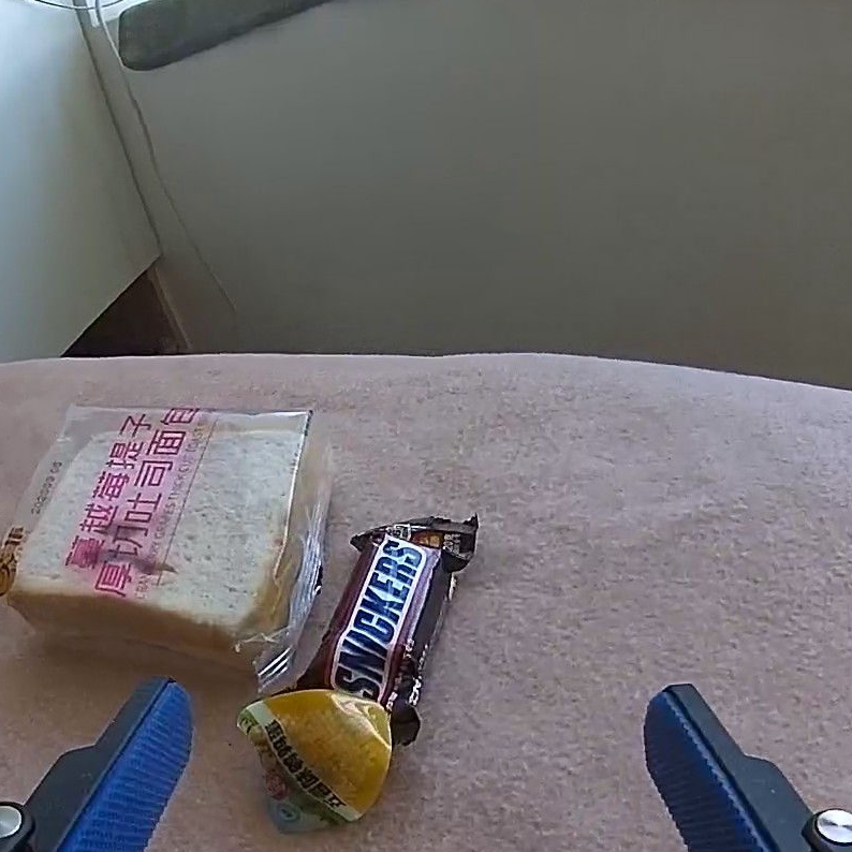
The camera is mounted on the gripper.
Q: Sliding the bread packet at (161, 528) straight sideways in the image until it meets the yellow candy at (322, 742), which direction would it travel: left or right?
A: Right
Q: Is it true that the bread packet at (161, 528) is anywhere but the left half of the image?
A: No
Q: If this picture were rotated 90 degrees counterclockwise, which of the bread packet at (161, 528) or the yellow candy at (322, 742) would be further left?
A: The bread packet
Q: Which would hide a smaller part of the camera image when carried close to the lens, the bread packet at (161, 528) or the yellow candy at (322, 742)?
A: The yellow candy
